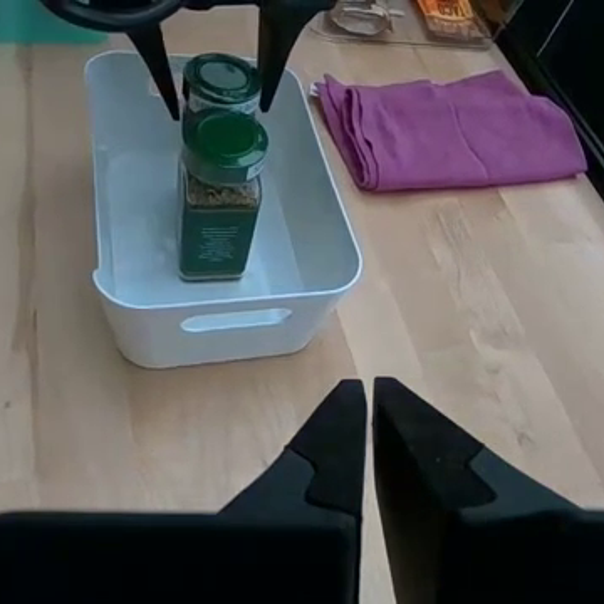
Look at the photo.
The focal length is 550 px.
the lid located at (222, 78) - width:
3.9 cm
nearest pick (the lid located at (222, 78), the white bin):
The lid
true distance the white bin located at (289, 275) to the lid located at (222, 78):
13.7 cm
